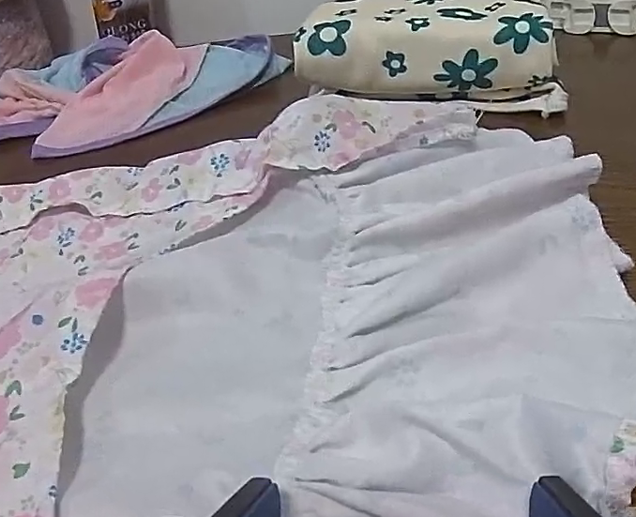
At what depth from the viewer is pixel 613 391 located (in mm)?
173

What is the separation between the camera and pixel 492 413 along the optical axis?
0.16 meters

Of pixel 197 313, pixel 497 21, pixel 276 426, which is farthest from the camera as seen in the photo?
pixel 497 21

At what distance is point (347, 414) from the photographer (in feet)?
0.57

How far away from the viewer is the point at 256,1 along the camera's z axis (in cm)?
65.5

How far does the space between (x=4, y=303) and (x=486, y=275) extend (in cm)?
19.0

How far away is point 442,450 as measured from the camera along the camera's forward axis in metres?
0.16

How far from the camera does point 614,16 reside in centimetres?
53.4

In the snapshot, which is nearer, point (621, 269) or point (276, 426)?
point (276, 426)

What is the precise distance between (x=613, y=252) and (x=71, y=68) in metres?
0.45

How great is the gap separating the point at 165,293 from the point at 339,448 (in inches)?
4.39

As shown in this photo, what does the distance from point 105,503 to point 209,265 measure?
0.12 meters

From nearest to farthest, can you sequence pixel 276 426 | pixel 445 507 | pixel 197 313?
1. pixel 445 507
2. pixel 276 426
3. pixel 197 313

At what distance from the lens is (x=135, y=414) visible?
0.19 meters

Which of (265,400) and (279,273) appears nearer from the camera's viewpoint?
(265,400)

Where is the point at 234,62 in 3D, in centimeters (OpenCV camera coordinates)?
(-6.6, -14.9, 51.7)

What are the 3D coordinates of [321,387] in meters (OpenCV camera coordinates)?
(0.001, 0.034, 0.185)

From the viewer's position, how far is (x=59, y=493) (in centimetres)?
16.4

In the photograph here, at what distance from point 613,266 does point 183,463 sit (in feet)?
0.51

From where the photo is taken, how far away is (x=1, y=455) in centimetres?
17.9

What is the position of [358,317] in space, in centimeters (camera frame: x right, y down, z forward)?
(1.2, 1.7, 20.5)

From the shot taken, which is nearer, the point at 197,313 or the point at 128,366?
the point at 128,366

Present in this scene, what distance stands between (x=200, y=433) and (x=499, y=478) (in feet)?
0.26
